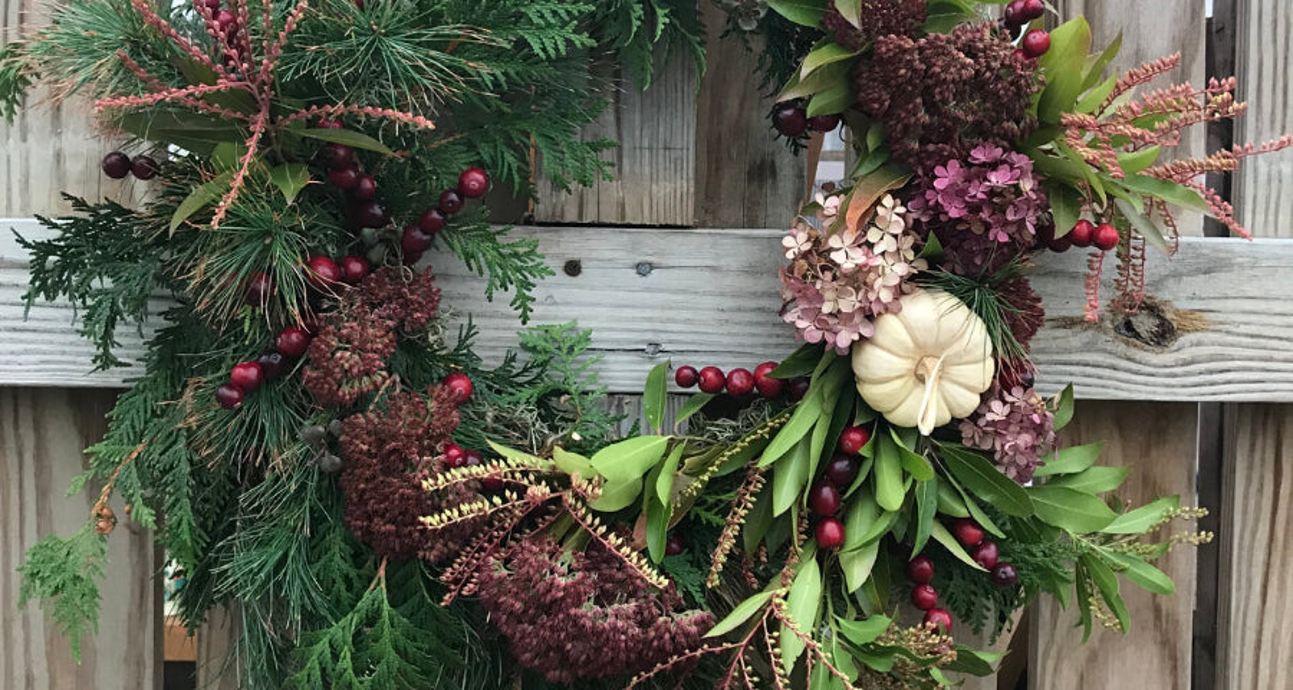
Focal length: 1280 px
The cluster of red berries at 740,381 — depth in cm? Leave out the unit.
68.4

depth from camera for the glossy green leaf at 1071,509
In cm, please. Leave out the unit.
67.6

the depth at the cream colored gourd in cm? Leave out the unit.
65.2

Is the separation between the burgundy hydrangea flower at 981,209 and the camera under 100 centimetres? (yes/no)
yes

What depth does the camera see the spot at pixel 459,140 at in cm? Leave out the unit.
67.6

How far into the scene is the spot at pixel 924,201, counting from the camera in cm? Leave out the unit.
65.5

